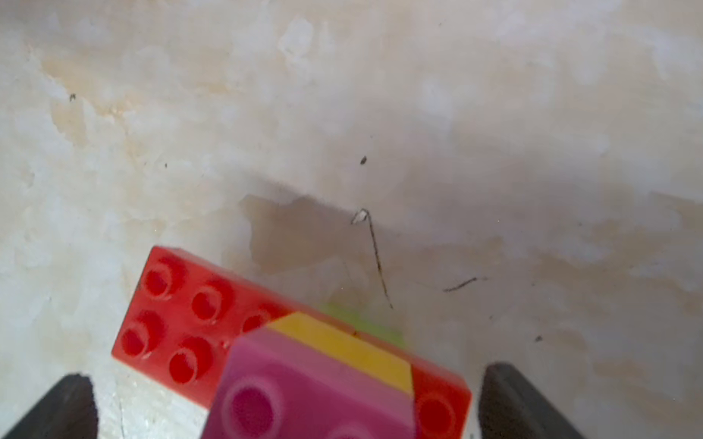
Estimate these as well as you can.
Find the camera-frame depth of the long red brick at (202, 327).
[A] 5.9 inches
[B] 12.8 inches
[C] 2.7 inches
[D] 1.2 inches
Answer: [A]
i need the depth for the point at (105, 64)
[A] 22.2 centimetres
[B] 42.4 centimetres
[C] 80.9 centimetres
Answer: [A]
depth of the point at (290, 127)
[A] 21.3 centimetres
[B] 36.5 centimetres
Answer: [A]
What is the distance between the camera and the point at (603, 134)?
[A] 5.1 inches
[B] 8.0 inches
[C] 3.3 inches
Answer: [B]
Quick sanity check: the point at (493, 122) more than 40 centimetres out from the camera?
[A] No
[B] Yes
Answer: [A]
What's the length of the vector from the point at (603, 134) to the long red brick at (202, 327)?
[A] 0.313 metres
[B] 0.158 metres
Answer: [B]
